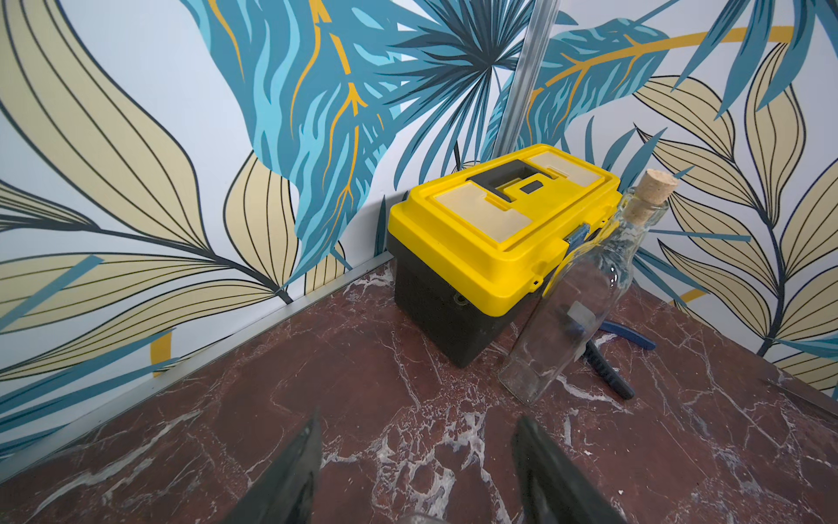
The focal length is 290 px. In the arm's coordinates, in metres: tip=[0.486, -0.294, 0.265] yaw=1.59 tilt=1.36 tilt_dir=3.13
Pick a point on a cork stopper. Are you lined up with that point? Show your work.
Cork stopper: pixel (657, 185)
Going straight down, the gripper lands: below the image
Offset right in the image ~ 0.168 m
Offset up in the image ~ 0.152 m
Image right, in the arm's axes = (cos(yaw), sin(yaw)) = (cos(1.59), sin(1.59)) = (-0.019, 1.000)
Image up, in the arm's axes = (-sin(yaw), cos(yaw)) = (-1.000, -0.019)
Move = offset right * image right + offset up * image up = 0.168 * (-0.019, 1.000) + 0.152 * (-1.000, -0.019) = (-0.155, 0.165) m
New position = tip + move = (0.486, -0.294) + (-0.155, 0.165) = (0.331, -0.129) m
Length of the move = sqrt((-0.155)**2 + 0.165**2) = 0.226 m
Lined up (within 0.02 m)? 0.226 >= 0.02, so no
